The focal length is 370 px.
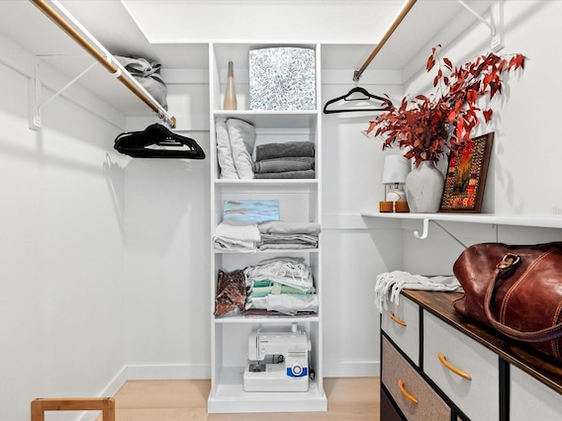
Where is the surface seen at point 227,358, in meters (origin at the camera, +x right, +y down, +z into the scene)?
(-0.37, 1.01, 2.51)

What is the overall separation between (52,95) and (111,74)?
10.7 inches

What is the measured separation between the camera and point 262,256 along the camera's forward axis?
8.26 ft

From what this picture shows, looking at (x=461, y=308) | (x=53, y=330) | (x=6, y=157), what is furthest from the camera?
(x=53, y=330)

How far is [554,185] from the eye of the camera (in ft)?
4.03

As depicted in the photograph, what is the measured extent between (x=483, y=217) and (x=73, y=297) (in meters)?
1.85

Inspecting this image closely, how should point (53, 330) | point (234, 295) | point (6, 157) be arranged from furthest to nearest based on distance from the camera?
point (234, 295), point (53, 330), point (6, 157)

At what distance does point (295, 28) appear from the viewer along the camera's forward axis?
7.89ft

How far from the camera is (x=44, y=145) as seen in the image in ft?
5.27

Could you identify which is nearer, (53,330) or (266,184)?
(53,330)

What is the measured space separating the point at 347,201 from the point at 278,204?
48 centimetres

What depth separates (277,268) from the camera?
229 centimetres

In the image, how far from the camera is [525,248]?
102cm

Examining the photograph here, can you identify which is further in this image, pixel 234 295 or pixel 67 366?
pixel 234 295

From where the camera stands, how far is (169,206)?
252 centimetres

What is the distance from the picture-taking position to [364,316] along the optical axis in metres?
2.59

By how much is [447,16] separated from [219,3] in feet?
4.46

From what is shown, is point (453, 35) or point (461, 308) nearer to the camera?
point (461, 308)

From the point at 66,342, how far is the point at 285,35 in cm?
217

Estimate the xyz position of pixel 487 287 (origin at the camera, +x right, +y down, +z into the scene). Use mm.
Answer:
(572, 213, 1040)

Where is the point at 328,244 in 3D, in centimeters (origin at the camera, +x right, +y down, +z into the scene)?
(33, 24, 256)

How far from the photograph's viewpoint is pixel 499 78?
1.47 m

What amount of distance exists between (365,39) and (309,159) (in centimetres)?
91
